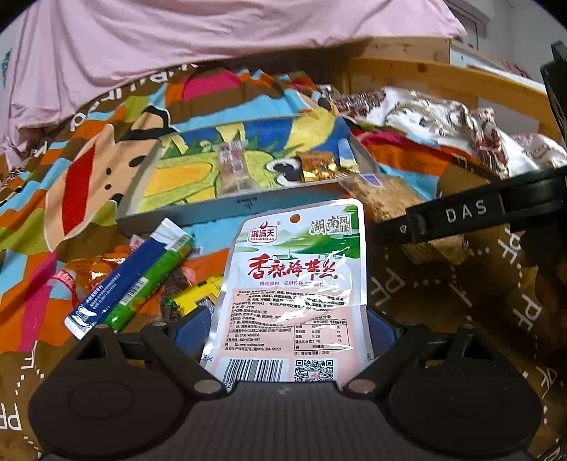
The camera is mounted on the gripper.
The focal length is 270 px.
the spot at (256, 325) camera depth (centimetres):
13.9
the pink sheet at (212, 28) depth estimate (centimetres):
50.8
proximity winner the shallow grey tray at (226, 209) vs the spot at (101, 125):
shallow grey tray at (226, 209)
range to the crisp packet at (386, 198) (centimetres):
19.6
